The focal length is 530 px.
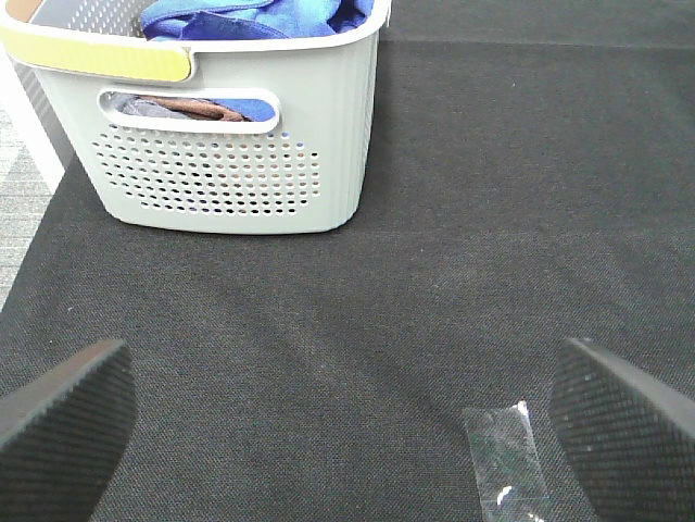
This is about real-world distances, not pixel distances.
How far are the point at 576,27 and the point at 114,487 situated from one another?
2.392 ft

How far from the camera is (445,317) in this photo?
0.421 metres

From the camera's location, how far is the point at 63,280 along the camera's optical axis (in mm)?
442

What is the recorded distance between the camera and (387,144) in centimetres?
55.8

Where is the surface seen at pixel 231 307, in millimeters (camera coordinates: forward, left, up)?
(426, 90, -55)

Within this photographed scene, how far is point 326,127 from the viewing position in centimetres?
38.0

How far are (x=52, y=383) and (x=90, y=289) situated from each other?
0.375 meters

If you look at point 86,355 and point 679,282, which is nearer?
point 86,355

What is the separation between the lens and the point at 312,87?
350 millimetres

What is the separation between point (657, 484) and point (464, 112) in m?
0.543

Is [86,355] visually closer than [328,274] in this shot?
Yes

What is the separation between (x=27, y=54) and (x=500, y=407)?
15.08 inches

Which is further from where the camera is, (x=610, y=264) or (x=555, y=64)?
(x=555, y=64)

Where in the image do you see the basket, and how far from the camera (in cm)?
(240, 164), 40.3 cm

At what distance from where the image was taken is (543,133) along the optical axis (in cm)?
57.0

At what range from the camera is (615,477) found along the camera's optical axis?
9.9cm

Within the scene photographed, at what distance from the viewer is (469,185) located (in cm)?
51.9

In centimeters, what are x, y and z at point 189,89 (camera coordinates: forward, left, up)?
(34.7, 10.0, 9.5)
